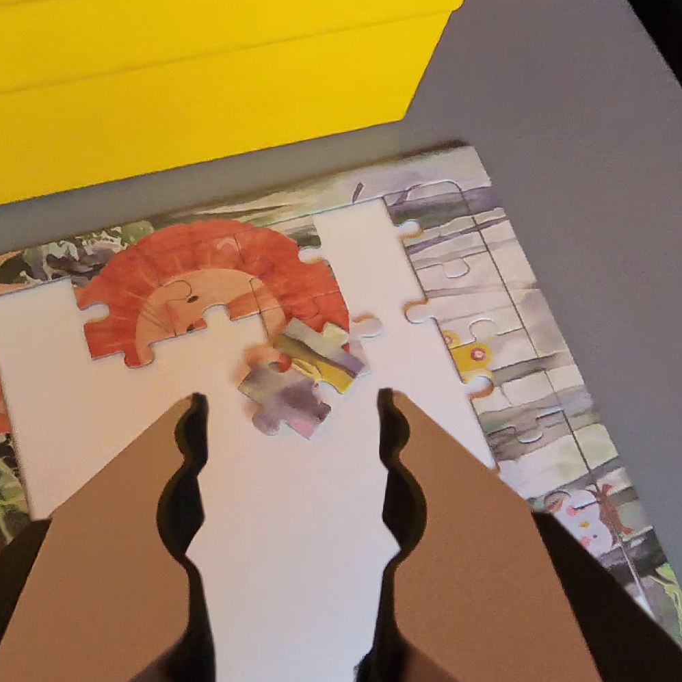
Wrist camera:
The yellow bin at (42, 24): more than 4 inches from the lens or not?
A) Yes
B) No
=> A
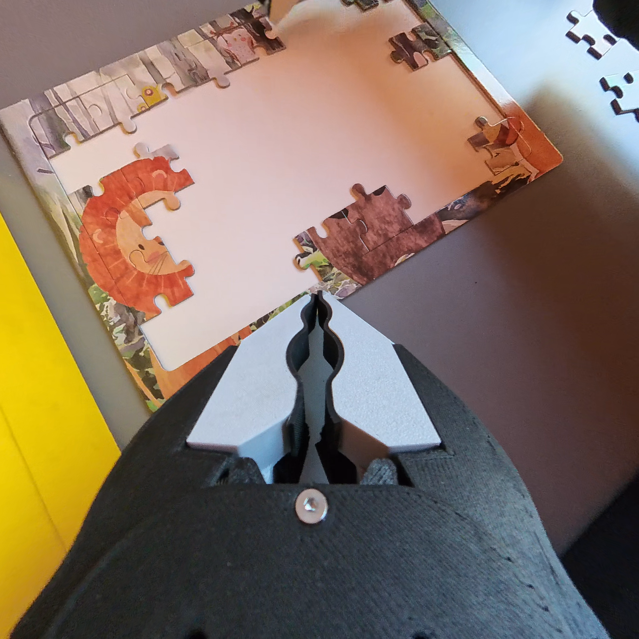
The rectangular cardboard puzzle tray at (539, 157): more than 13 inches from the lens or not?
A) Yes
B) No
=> B
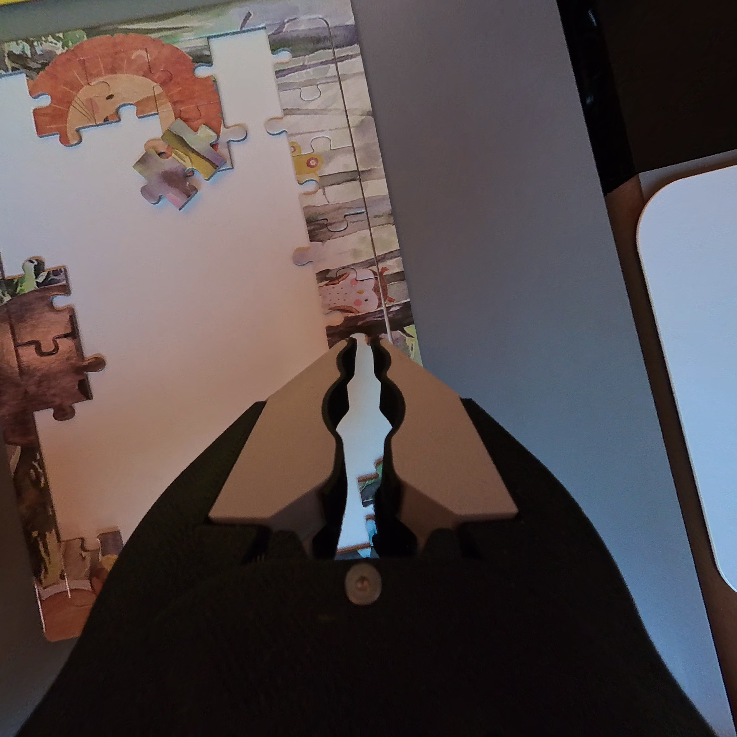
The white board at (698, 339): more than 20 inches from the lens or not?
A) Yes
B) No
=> B
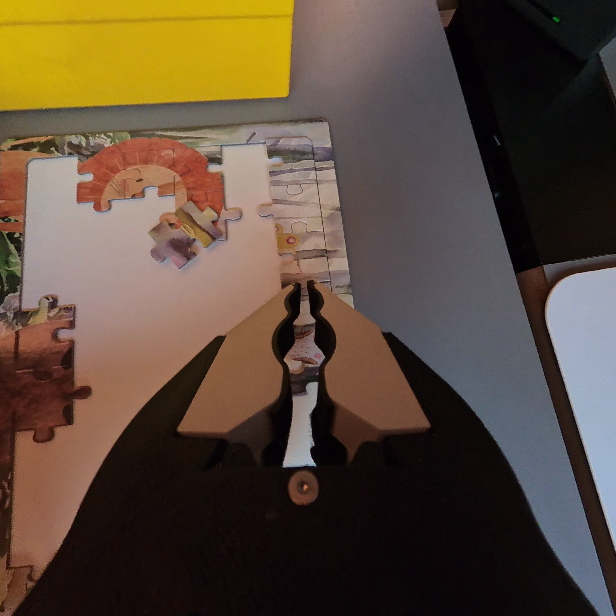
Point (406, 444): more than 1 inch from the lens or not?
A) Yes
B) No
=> A
